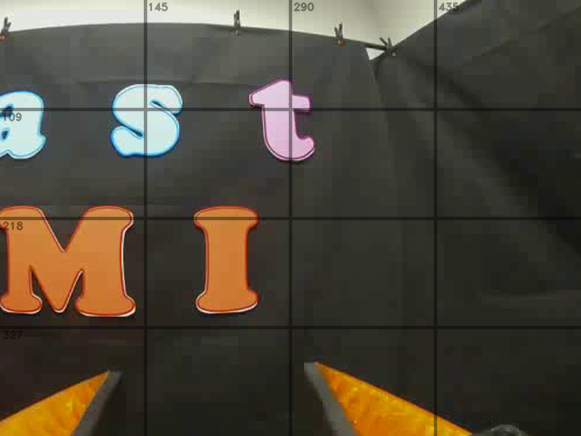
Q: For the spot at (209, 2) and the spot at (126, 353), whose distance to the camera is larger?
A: the spot at (209, 2)
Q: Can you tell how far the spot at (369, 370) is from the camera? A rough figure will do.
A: Estimated at 104 cm.
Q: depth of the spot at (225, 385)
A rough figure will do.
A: Its depth is about 90 cm.
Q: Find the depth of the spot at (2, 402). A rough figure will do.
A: Its depth is about 72 cm.
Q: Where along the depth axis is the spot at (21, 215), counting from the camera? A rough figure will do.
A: Estimated at 82 cm.
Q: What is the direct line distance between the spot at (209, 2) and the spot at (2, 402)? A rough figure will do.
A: Approximately 232 cm.
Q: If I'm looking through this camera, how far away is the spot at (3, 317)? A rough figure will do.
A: Looks like 76 cm.
